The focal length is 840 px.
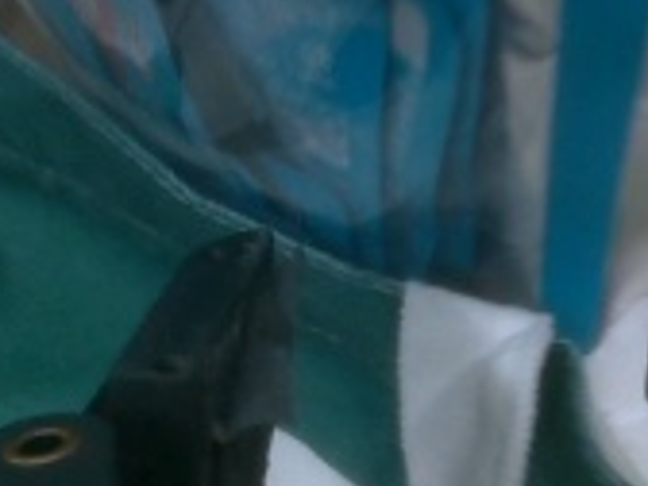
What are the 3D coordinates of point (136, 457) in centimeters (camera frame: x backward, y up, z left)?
(-7.3, -1.8, 1.6)

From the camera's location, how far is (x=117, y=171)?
0.786 feet

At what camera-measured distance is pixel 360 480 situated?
0.654ft

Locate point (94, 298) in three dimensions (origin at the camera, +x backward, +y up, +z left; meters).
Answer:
(-0.229, -0.015, 0.061)

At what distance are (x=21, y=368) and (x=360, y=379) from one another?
9.2 cm

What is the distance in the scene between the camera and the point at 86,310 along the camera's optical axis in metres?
0.228

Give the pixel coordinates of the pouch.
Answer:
(345,25)

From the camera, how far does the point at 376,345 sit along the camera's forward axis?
0.202 meters

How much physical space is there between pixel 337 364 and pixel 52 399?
0.075 m

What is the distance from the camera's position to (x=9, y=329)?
9.16 inches

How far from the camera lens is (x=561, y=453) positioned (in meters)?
0.189

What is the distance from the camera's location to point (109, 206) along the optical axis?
0.787 feet

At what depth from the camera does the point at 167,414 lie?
72mm
